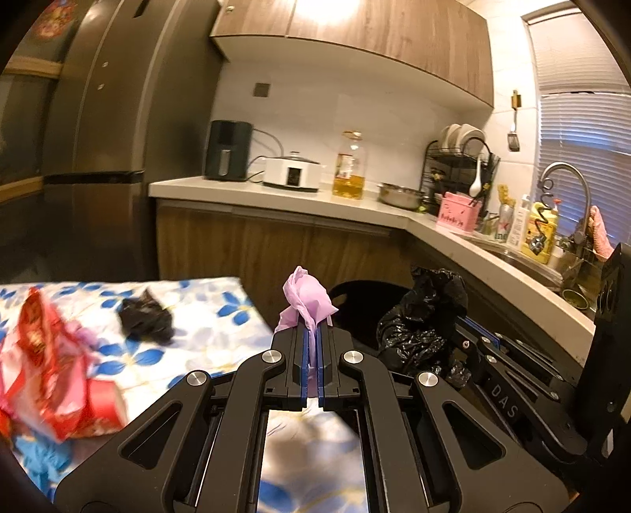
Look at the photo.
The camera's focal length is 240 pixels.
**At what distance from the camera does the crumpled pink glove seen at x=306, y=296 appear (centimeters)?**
13 cm

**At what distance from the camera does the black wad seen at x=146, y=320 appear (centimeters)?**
25 cm

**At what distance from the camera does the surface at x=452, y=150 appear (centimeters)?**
101 cm

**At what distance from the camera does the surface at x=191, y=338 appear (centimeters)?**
31 cm

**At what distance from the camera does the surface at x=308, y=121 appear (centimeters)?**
120 cm

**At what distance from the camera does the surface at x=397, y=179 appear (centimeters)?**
135 cm

